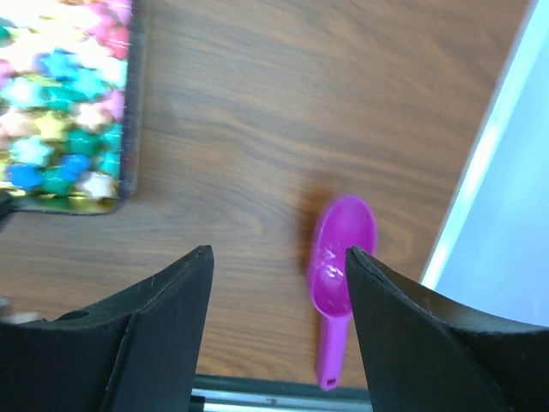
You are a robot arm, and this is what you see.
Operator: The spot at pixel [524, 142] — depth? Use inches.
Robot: 14.2 in
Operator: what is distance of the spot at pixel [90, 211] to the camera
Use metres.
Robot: 0.259 m
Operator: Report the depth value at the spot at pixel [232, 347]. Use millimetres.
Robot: 361 mm
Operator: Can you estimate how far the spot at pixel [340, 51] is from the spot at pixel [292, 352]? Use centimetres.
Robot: 31.3 cm
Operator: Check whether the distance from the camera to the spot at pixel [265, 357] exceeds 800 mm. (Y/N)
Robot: N
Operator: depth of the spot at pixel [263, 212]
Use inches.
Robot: 12.8 in
